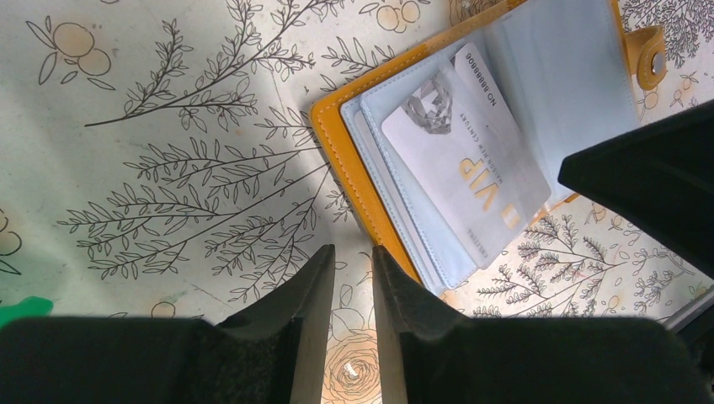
lens-to-spot at (204,267) distance (mm): 135
the spot at (273,236) or the spot at (273,302) in front: spot at (273,302)
distance the spot at (514,298) to the spot at (296,57) (mm): 162
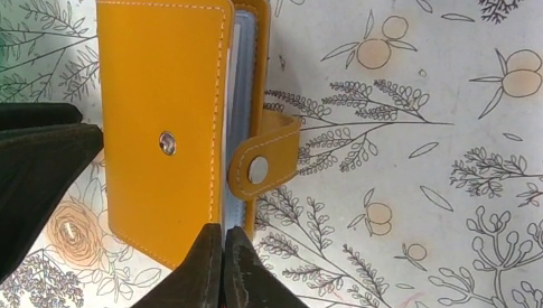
lens-to-spot at (503,168) distance (mm): 172
the spot at (194,299) or the spot at (460,142) in front: spot at (194,299)
distance the spot at (503,168) to the spot at (478,171) (mm): 8
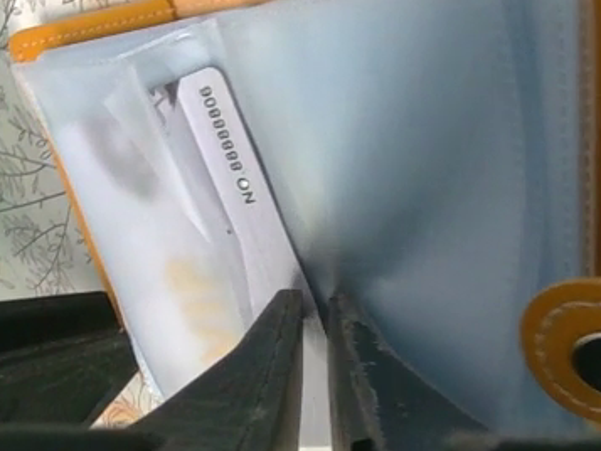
lens-to-spot at (450,286) distance (mm): 120
the spot at (71,310) or the spot at (379,138) in front: spot at (379,138)
distance the spot at (414,58) to the spot at (165,100) (mm): 57
